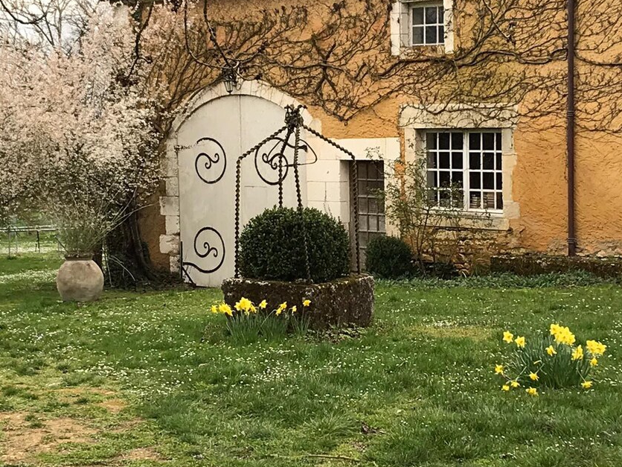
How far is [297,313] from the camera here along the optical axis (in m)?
9.97

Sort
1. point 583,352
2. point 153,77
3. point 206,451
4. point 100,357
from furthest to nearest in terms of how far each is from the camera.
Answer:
point 153,77, point 100,357, point 583,352, point 206,451

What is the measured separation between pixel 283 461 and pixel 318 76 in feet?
37.5

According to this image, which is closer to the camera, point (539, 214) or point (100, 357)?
point (100, 357)

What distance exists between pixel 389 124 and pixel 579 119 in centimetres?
319

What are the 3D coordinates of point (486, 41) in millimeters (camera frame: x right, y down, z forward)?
(2668, -2922, 15030)

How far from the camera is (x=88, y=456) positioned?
639 centimetres

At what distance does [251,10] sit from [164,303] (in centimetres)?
595

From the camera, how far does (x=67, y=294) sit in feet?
49.9

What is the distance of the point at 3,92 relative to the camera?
17.1m

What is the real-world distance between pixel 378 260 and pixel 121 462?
980 cm

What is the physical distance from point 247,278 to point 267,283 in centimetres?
42

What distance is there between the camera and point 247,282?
10.3 m

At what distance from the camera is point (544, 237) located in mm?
14743

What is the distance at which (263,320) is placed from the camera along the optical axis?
9.85m

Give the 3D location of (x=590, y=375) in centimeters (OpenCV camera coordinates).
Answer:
(214, 109, 762)

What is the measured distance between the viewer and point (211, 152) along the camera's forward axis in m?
18.3

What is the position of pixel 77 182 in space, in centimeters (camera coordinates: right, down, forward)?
(-399, -88, 1708)

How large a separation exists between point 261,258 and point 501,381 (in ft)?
11.5

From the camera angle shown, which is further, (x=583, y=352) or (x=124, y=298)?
(x=124, y=298)

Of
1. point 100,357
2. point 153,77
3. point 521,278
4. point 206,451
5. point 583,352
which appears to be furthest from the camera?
point 153,77

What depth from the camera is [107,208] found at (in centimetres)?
1749

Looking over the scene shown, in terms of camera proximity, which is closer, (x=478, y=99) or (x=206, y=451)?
(x=206, y=451)
